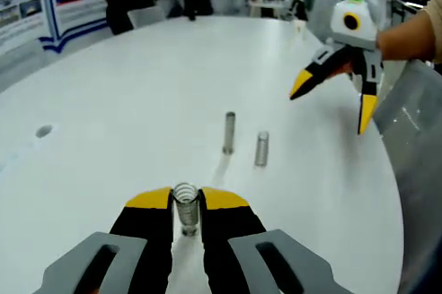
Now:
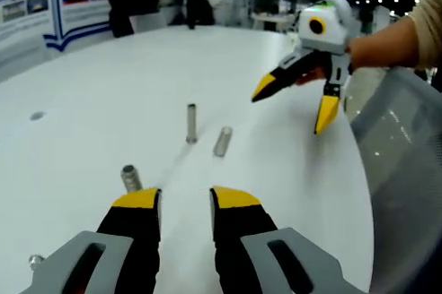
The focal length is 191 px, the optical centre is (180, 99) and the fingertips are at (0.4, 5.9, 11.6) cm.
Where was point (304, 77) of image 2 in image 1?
[334, 73]
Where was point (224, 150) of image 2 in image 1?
[265, 159]
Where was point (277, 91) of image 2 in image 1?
[312, 88]
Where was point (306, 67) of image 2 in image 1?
[339, 62]
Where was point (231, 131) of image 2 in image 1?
[267, 135]
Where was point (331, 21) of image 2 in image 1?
[364, 17]
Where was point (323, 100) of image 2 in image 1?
[364, 100]
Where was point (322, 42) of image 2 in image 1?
[355, 38]
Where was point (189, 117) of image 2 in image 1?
[226, 127]
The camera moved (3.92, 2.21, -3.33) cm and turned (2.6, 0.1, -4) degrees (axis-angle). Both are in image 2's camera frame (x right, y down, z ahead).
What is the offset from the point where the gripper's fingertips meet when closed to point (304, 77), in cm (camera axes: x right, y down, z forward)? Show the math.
Match in image 1: (334, 73)
Lens distortion: too large to triangulate
Depth by eye ≈ 26.5 cm
Right of the camera ≈ 20.4 cm
Down from the camera ≈ -3.6 cm
From the fingertips = (right, down, depth) − fingertips = (20.4, -3.6, 26.5) − (0.4, 5.9, 11.6) = (20.0, -9.5, 14.9) cm
Would closing now pinch that exact spot? no
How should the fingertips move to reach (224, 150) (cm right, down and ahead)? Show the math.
Match in image 1: (265, 159)
Lens distortion: too large to triangulate
Depth by eye ≈ 24.1 cm
Right of the camera ≈ 5.7 cm
Down from the camera ≈ 6.8 cm
From the fingertips = (right, down, depth) − fingertips = (5.7, 6.8, 24.1) − (0.4, 5.9, 11.6) = (5.3, 0.9, 12.5) cm
Would closing now pinch that exact spot? no
